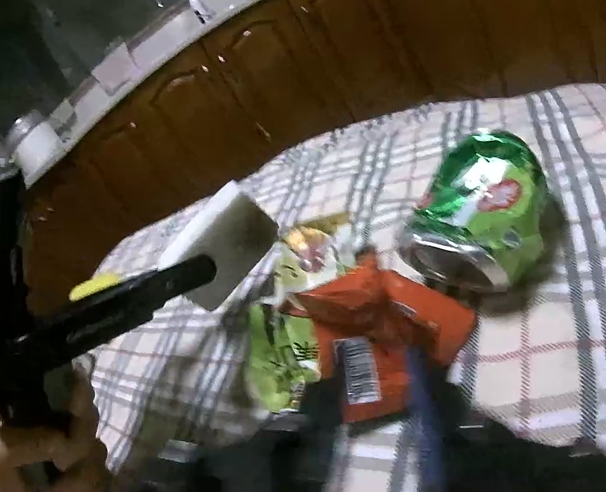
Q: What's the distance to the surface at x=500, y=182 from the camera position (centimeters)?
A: 16.6 centimeters
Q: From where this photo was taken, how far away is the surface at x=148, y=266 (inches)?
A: 18.1 inches
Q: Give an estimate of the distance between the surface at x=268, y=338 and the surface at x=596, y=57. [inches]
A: 30.9 inches
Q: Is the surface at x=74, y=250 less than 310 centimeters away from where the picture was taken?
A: yes
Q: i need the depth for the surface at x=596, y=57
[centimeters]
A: 47.9 centimeters
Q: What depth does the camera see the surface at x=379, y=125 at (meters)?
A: 0.517 meters
